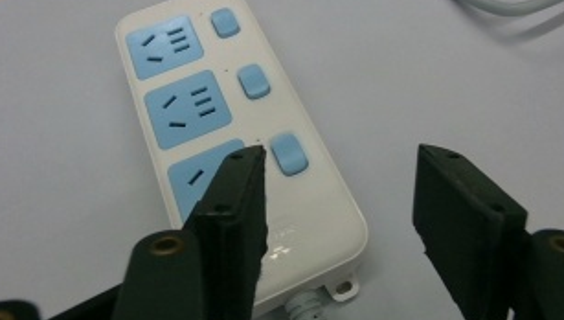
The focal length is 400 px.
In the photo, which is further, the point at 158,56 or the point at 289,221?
the point at 158,56

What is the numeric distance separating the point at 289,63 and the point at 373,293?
0.435ft

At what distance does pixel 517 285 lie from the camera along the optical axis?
7.0cm

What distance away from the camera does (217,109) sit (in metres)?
0.184

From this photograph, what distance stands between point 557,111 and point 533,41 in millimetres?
48

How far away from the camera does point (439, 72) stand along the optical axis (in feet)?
0.709

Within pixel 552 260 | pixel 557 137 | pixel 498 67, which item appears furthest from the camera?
pixel 498 67

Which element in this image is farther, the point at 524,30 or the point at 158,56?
the point at 524,30

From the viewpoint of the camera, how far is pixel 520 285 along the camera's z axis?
69 mm

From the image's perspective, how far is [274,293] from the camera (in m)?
0.146

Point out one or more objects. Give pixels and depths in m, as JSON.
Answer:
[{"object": "power strip", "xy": [197, 103], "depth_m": 0.188}]

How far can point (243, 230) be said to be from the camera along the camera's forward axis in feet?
0.245

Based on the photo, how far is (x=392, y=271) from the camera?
0.173 m

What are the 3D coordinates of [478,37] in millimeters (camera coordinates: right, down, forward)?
(116, -72, 225)

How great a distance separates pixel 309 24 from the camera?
242 millimetres

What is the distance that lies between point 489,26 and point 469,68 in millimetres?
36

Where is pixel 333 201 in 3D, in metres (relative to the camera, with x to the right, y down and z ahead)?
(0.021, 0.016, 0.159)
